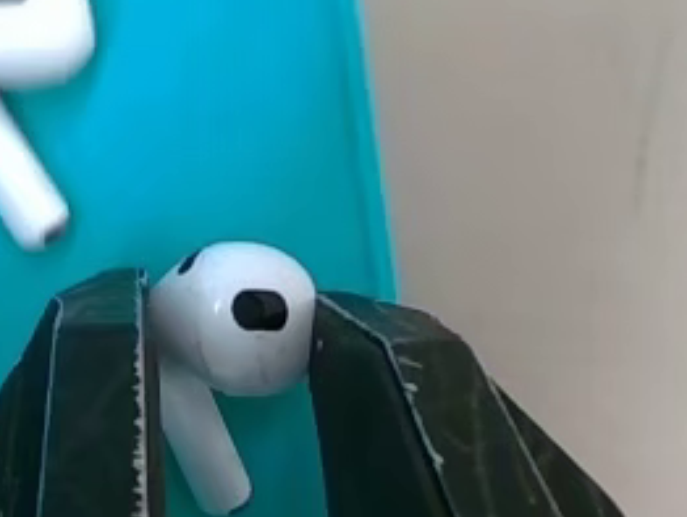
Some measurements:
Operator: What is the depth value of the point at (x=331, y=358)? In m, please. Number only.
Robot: 0.092
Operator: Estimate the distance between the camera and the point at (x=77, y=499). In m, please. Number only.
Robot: 0.063
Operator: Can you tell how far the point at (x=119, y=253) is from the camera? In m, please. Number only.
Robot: 0.111
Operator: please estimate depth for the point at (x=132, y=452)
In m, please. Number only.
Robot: 0.067
